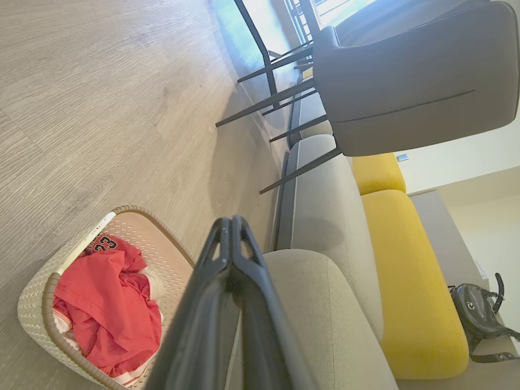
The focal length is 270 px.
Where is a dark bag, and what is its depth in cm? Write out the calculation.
Position in the image: (481, 314)
Endpoints: (479, 286), (502, 361)
Size in the image = √((502 - 479)² + (361 - 286)²) = 78 px
Real size ≈ 38.9 cm
Depth = focal length × real size / size in the image = 270 × 38.9 / 78 = 134.7 cm
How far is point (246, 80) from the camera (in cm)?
153.6
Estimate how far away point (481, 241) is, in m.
2.045
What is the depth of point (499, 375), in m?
1.227
